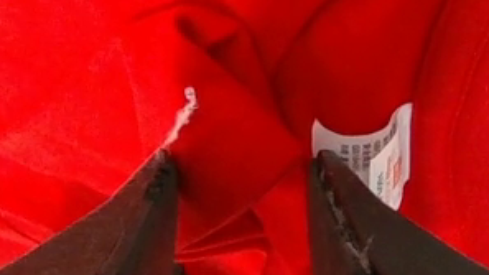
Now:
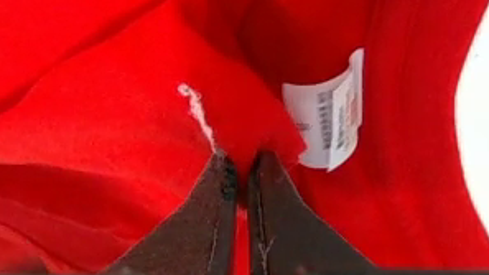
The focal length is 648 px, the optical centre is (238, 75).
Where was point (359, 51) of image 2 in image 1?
[407, 106]
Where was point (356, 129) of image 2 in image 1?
[401, 187]
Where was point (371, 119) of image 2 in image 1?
[418, 176]
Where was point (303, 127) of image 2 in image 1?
hidden
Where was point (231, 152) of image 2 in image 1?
moved
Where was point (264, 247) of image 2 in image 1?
on the gripper
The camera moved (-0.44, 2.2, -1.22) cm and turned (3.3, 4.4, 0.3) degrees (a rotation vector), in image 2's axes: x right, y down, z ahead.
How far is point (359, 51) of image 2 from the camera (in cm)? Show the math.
In image 1: (407, 106)
Lens distortion: small
Without the rotation = (407, 106) rotated by (-3.3, -4.4, -0.3) degrees = (356, 142)
Disparity in y = 142 - 51 = 91 px
Pixels from centre = 142 - 75 = 67 px
Depth = (focal length * move down - pixels from centre * move ahead) / disparity = (648 * 2.2 - 67 * (-1.22)) / 91 = (1425.6 - (-81.74)) / 91 = 1507.34 / 91 = 16.6 cm
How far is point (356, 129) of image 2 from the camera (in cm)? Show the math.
In image 1: (401, 187)
Lens distortion: small
Without the rotation = (401, 187) rotated by (-3.3, -4.4, -0.3) degrees = (351, 223)
Disparity in y = 223 - 129 = 94 px
Pixels from centre = 223 - 75 = 148 px
Depth = (focal length * move down - pixels from centre * move ahead) / disparity = (648 * 2.2 - 148 * (-1.22)) / 94 = (1425.6 - (-180.56)) / 94 = 1606.16 / 94 = 17.1 cm
